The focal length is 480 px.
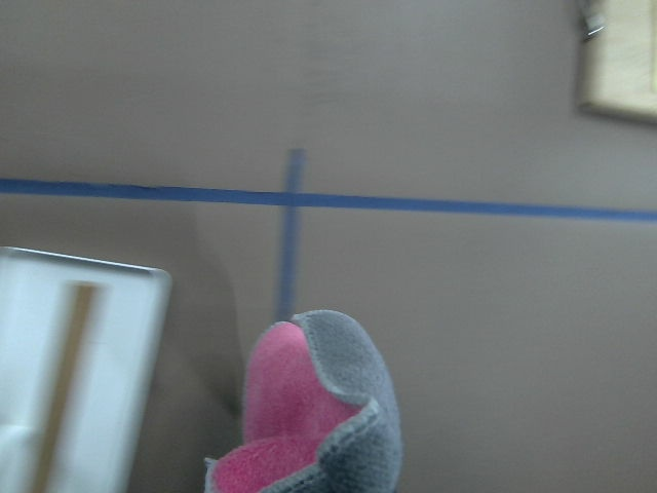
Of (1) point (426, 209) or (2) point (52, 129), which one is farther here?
(1) point (426, 209)

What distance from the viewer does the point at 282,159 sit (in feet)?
1.17

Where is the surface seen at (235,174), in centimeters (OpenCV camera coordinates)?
(-6.8, -5.5, 35.0)

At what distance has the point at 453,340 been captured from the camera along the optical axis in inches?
15.68

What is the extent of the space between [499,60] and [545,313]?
22.2cm

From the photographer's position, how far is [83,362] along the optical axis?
327 millimetres

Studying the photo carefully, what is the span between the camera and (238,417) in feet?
1.17

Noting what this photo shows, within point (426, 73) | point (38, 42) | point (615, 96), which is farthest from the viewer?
point (615, 96)

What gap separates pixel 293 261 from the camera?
0.36m

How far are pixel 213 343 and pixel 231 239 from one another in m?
0.08

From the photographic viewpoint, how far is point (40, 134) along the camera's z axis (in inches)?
12.49

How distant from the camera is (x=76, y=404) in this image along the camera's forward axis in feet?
1.07

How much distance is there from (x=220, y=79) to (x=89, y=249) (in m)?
0.15

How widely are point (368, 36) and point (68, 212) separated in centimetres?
25.5

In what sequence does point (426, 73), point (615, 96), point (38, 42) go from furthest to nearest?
point (615, 96) → point (426, 73) → point (38, 42)

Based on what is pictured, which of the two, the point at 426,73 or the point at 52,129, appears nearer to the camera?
the point at 52,129

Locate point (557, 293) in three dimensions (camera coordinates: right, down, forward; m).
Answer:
(0.203, 0.039, 0.423)

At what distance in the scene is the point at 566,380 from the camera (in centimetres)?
42.8

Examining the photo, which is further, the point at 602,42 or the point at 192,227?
the point at 602,42

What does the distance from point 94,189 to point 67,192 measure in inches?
0.69

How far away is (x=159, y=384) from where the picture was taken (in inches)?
13.43

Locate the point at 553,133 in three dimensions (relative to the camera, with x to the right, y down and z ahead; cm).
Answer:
(19.6, -10.1, 41.6)

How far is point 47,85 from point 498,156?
0.34 m
